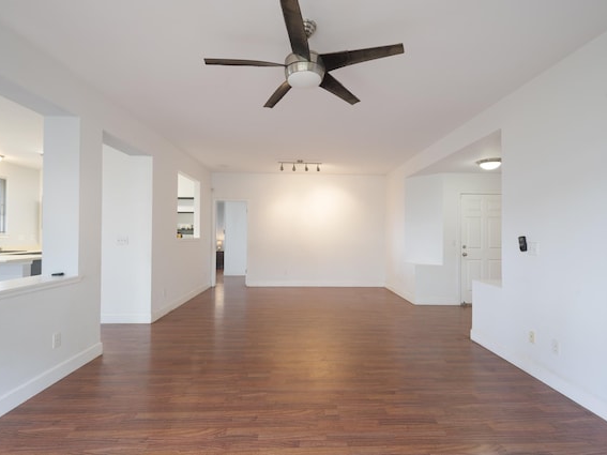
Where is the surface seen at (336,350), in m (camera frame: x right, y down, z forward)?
(0.36, 1.32, 3.33)

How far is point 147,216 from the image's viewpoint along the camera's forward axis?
429 centimetres

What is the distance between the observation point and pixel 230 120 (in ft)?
12.6

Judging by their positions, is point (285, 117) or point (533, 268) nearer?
point (533, 268)

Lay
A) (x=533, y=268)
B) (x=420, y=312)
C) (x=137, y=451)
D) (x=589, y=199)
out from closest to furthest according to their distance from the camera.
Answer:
(x=137, y=451) < (x=589, y=199) < (x=533, y=268) < (x=420, y=312)

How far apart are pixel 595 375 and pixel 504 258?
1245 millimetres

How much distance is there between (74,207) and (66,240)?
1.01ft

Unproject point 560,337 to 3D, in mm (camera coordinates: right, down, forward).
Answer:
(2079, 891, 2468)

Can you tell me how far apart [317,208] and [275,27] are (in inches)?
209

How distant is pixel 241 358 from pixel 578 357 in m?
2.83

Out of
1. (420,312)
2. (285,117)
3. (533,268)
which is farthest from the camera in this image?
(420,312)

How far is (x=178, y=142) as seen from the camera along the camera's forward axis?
192 inches

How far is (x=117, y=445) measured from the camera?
1.82m

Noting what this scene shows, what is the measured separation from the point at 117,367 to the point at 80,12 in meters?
2.81

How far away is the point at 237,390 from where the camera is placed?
97.4 inches

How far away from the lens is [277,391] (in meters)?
2.46

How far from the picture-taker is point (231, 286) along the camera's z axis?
285 inches

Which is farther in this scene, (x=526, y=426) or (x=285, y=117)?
(x=285, y=117)

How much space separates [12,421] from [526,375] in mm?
3971

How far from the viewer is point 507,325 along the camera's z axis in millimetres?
3105

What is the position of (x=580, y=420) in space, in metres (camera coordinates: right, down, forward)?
(1.89, 1.31, 2.08)

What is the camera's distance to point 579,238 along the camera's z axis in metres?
2.30

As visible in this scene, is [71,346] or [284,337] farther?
[284,337]
